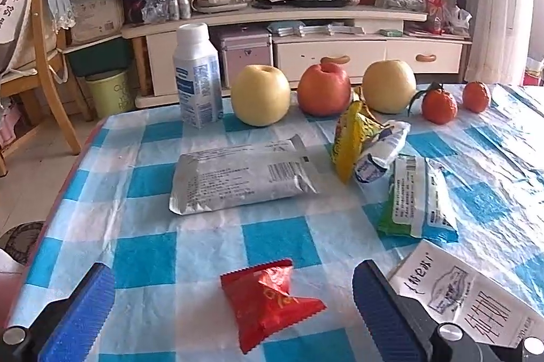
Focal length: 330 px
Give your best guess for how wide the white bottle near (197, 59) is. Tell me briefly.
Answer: Probably around 2.3 inches.
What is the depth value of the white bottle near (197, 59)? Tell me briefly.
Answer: Depth: 15.1 inches.
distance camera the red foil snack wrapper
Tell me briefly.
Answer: About 7.2 inches from the camera.
